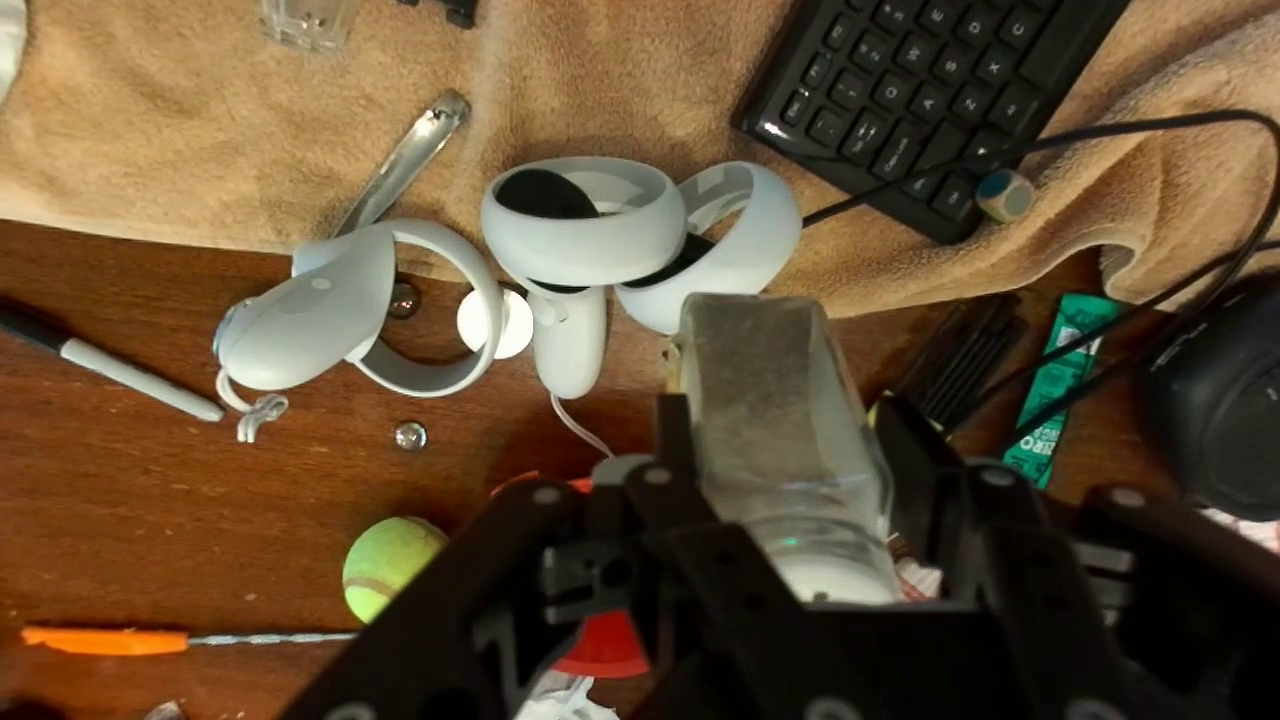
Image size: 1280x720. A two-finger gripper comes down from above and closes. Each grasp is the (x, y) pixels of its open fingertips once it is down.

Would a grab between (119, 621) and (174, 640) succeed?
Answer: No

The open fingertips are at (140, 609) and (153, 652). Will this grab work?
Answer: Yes

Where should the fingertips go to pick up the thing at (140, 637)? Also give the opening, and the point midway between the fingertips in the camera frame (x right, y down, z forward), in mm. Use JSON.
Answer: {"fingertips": [[57, 593], [150, 666]], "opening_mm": 74, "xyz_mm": [-349, 173, 474]}

